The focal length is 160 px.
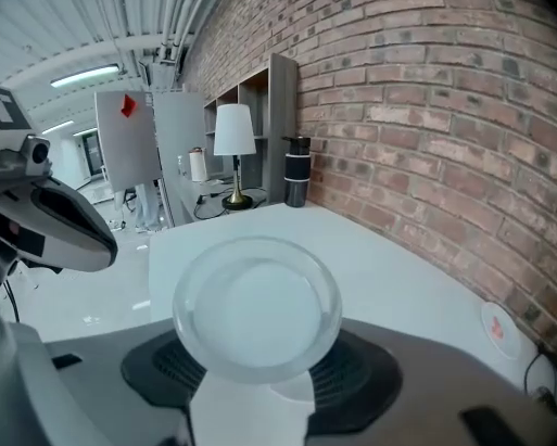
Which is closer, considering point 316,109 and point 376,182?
point 376,182

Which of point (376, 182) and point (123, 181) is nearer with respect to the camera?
point (376, 182)

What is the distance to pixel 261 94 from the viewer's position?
0.71 m

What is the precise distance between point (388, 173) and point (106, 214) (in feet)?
11.93

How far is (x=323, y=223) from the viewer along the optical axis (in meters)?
0.52

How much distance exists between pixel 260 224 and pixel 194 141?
1457 mm

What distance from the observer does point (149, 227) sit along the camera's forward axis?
1599 millimetres

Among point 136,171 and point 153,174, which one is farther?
point 153,174

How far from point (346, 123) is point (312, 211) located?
317 mm

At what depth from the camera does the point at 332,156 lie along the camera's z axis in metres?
0.55

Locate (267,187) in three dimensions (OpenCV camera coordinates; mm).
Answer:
(-44, -150, 683)

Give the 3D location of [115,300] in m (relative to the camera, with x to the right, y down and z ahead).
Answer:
(-1.311, 0.612, 0.869)

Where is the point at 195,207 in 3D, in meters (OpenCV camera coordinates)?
(-0.337, -0.067, 0.623)

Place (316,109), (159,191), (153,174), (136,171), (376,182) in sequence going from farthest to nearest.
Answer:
(159,191) > (153,174) > (136,171) > (316,109) > (376,182)

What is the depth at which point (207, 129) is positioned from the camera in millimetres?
1133

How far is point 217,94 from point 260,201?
3.962 feet

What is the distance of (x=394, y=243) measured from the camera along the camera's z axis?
439mm

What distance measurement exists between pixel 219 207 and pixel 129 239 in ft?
6.18

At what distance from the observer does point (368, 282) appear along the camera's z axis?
301 mm

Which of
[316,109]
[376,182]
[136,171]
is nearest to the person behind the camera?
[376,182]

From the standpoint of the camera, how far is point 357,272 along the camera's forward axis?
326 millimetres

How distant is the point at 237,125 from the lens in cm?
50.0

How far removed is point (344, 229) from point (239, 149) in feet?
1.39
